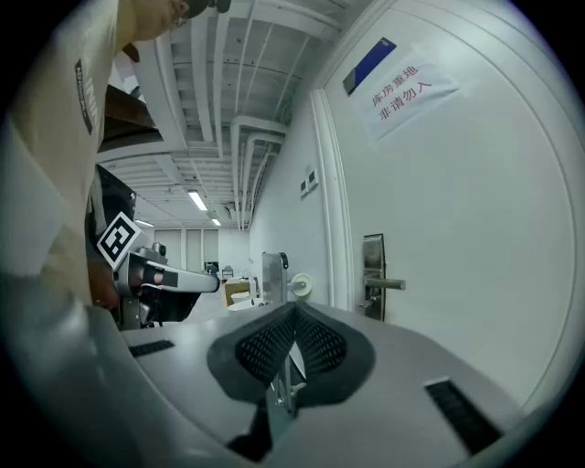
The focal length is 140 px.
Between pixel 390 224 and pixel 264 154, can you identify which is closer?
pixel 390 224

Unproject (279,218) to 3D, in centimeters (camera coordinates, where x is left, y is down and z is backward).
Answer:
(15.8, -16.3, -139.8)

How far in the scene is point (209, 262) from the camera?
11.744 feet

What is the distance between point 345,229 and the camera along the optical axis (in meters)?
0.501

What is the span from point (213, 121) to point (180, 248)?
12.803 ft

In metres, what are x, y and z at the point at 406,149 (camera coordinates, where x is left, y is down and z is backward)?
(-0.288, -0.218, -0.264)

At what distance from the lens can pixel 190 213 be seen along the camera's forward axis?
3219mm

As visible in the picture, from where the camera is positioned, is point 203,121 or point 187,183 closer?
point 203,121

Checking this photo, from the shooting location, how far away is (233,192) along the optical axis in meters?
3.116

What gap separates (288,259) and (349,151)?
34.55 inches

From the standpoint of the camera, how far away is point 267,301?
3.047 ft

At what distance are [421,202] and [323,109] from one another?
686mm

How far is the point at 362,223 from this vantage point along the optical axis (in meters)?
0.431

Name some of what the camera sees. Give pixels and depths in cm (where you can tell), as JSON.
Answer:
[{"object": "lock plate", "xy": [373, 273], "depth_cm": 37.1}, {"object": "lever handle", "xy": [388, 284], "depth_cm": 27.0}, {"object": "key", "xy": [281, 388]}]

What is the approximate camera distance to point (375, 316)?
1.141 ft

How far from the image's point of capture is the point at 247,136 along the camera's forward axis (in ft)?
4.218

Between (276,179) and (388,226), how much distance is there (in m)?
1.425

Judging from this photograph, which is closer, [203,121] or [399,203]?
[399,203]
